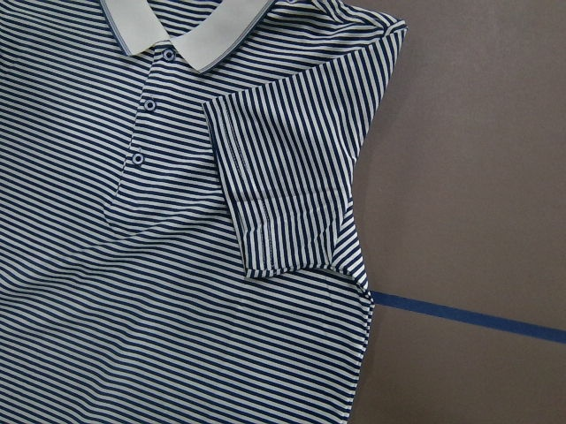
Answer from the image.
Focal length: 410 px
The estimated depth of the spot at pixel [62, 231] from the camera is 378 millimeters.
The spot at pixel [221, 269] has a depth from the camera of 354 millimeters.
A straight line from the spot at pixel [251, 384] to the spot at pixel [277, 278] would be 91 millimeters long.
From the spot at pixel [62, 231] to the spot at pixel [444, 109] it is 357 millimeters.
